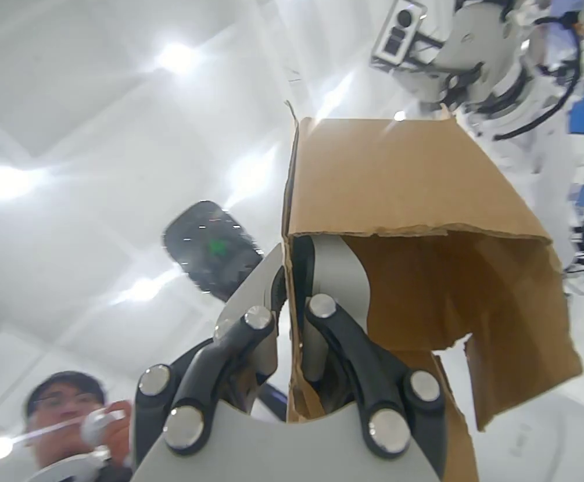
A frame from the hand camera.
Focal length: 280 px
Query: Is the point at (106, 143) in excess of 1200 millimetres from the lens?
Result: Yes.
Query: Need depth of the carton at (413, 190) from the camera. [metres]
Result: 0.101 metres.
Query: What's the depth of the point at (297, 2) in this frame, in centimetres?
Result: 346.3 centimetres.
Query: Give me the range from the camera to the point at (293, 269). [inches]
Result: 4.2 inches.
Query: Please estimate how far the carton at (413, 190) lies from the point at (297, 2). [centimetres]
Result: 453.8 centimetres.
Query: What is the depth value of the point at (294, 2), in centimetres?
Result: 344.4 centimetres.
